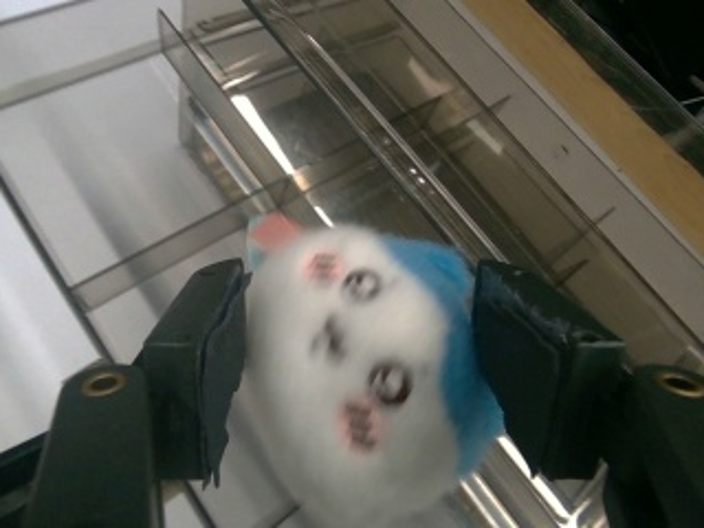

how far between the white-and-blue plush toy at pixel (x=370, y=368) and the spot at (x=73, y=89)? 0.226 metres
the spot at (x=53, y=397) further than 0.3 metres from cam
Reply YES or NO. NO
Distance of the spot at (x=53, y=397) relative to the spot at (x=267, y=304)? 0.131 metres
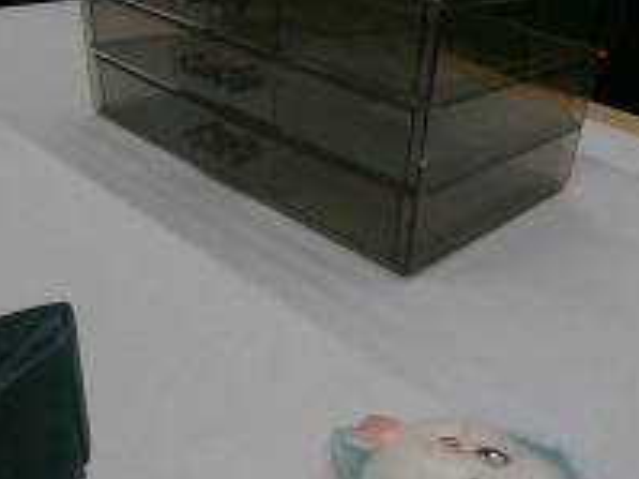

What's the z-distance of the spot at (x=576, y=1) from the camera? 0.288 metres
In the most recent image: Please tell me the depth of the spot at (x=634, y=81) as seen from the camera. 1.879 metres
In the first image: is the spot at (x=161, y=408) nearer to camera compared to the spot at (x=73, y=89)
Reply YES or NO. YES
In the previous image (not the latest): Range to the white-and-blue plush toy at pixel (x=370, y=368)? 0.086 metres
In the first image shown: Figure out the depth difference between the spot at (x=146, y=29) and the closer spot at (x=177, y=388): 0.190 metres
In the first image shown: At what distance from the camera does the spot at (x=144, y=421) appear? 0.056 metres
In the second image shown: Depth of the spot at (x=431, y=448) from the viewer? 0.152 metres
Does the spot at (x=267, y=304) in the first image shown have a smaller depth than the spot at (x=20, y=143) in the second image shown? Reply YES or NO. YES
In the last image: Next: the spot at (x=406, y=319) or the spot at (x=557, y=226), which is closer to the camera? the spot at (x=406, y=319)
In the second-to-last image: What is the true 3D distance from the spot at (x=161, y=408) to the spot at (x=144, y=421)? 0.012 metres
